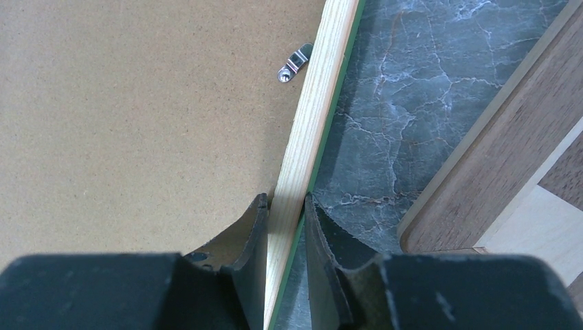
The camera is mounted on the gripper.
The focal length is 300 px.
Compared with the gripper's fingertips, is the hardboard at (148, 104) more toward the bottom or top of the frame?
The hardboard at (148, 104) is closer to the top edge than the gripper's fingertips.
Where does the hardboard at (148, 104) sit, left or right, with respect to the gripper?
Left, that's it.
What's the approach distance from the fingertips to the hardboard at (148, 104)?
Looks like 2.2 in.
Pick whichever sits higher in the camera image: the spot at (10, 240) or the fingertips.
The fingertips are higher in the camera image.
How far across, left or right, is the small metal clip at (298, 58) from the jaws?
Best guess: 0.2 in to the right.
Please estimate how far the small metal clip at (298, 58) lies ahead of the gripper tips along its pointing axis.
Around 2.0 in to go.
